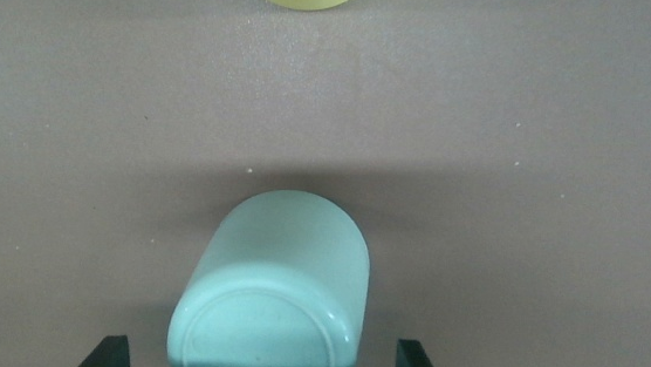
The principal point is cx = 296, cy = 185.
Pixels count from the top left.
(1) vector from the fingertips to the mint green cup, camera axes (x right, y down, z forward), in centimetres?
Solution: (0.2, -1.8, -3.9)
